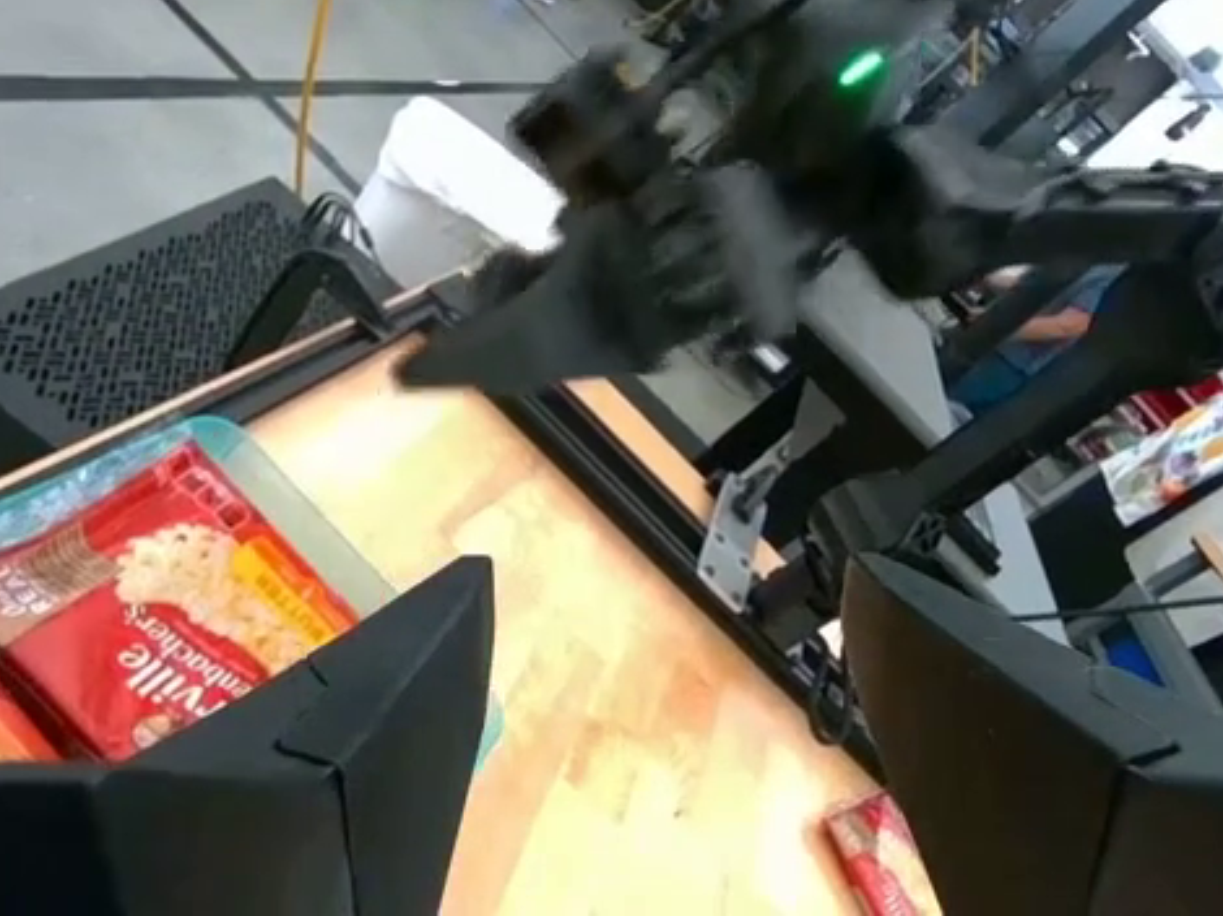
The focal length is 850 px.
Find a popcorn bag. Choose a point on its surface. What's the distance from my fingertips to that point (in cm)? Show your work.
Where the fingertips would meet: at (673, 603), depth ≈ 11.0 cm
Popcorn bag: at (157, 605), depth ≈ 30.7 cm
Forward = object depth − fingertip depth = 30.7 − 11.0 = 19.7 cm
Right of the fingertips ≈ -17.0 cm
Down from the fingertips ≈ 3.5 cm
Distance = √(forward² + right² + down²) = √(19.7² + (-17.0)² + 3.5²) = 26.3 cm
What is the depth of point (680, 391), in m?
3.103
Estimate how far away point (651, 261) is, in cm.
27.2
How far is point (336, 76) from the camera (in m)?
2.850
